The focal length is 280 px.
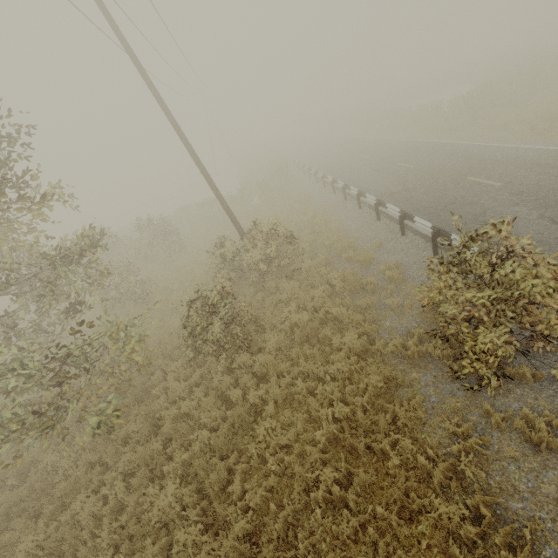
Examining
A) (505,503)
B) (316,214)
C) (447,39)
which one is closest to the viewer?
(505,503)

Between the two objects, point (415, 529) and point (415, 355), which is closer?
point (415, 529)

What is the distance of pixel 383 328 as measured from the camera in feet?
24.7

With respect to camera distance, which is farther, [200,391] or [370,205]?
[370,205]

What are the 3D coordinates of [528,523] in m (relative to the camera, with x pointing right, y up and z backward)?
(3.29, -3.22, -3.67)

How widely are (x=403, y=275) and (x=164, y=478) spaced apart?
334 inches

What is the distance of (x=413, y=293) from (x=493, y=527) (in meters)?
5.16

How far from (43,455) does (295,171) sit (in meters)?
26.7

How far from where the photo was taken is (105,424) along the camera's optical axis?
596 cm

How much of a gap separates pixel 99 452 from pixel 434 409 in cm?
824

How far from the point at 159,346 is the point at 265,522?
303 inches

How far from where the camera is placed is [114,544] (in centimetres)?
562

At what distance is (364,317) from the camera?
24.2 ft

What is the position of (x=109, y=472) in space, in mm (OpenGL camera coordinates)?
(-4172, -4751, -6863)

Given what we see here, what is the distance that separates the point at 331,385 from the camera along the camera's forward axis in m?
6.46

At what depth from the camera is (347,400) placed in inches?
251

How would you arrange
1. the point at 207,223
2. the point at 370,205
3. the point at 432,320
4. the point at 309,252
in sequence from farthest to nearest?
the point at 207,223 → the point at 370,205 → the point at 309,252 → the point at 432,320

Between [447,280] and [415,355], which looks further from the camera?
[415,355]

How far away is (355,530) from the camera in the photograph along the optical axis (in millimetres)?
4461

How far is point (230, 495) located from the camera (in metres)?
5.24
